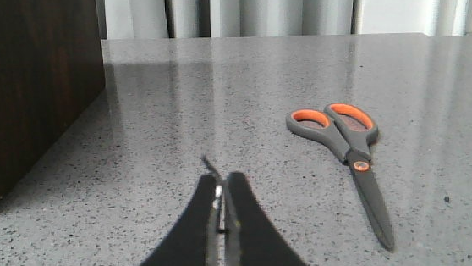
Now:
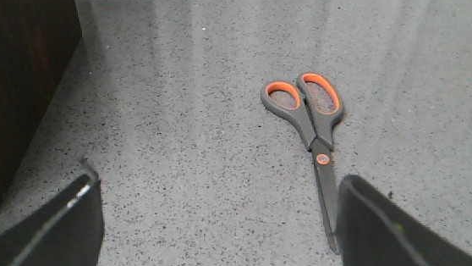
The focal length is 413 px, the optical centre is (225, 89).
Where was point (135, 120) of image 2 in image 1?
[152, 143]
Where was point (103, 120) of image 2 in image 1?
[118, 143]
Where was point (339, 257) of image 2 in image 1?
[395, 254]
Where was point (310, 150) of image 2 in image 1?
[345, 162]
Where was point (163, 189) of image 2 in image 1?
[179, 195]
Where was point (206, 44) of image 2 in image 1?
[228, 91]
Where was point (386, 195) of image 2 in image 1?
[442, 199]
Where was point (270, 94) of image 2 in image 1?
[296, 120]
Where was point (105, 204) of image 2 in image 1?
[112, 207]
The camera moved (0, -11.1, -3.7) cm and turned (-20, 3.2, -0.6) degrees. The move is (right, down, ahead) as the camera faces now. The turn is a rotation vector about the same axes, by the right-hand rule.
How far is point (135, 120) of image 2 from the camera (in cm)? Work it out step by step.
Match in image 1: (152, 143)
Lens distortion: small
Without the rotation = (152, 143) rotated by (20, -3.2, 0.6) degrees = (127, -4)
Parallax in y = -4 - 120 = -124 px
Pixels from centre = -4 - 89 = -93 px
Depth = (focal length * move down - pixels from centre * move ahead) / parallax = (413 * (-11.1) - (-93) * (-3.7)) / (-124) = (-4584.3 - 344.1) / (-124) = -4928.4 / (-124) = 39.7 cm
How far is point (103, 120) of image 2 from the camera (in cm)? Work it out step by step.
Match in image 1: (118, 143)
Lens distortion: small
Without the rotation = (118, 143) rotated by (20, -3.2, 0.6) degrees = (91, -5)
Parallax in y = -5 - 120 = -125 px
Pixels from centre = -5 - 89 = -94 px
Depth = (focal length * move down - pixels from centre * move ahead) / parallax = (413 * (-11.1) - (-94) * (-3.7)) / (-125) = (-4584.3 - 347.8) / (-125) = -4932.1 / (-125) = 39.5 cm
